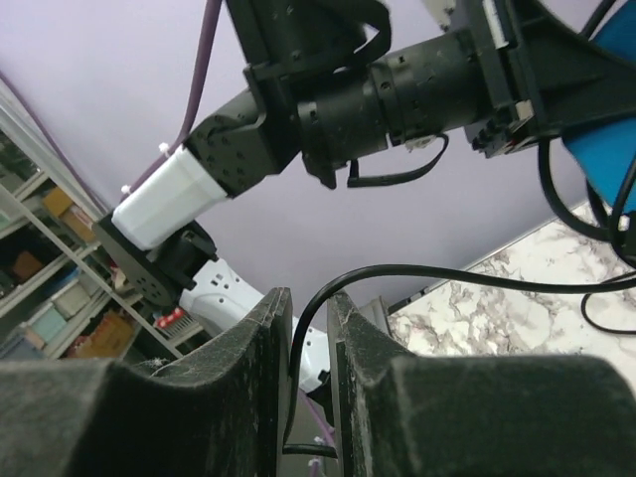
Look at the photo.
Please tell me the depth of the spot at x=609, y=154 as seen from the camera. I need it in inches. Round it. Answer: roughly 8 in
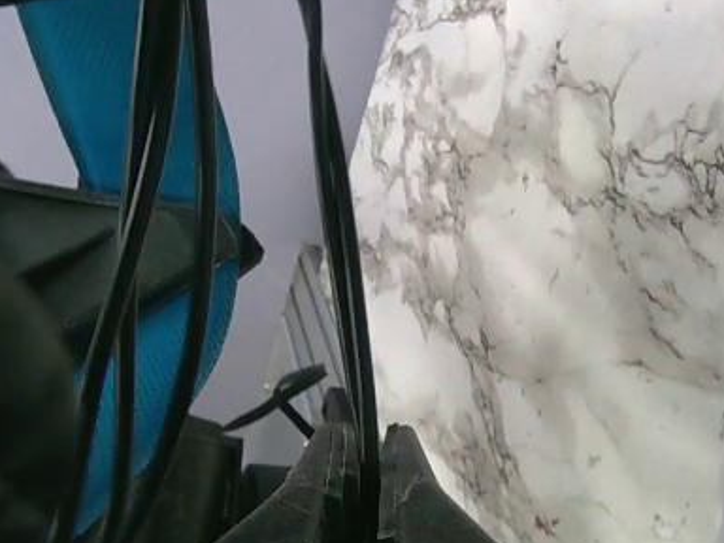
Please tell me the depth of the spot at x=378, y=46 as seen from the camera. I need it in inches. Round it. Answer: roughly 23 in
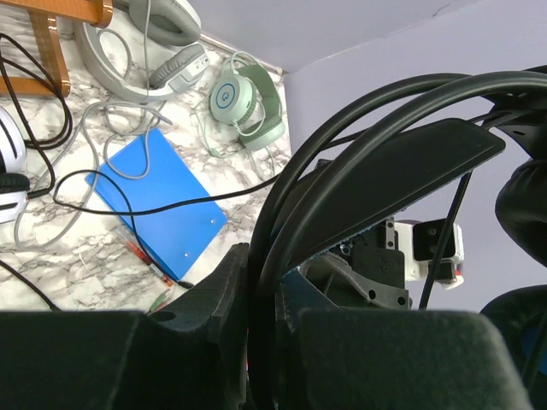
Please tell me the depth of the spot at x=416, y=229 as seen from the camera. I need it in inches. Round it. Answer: roughly 13 in
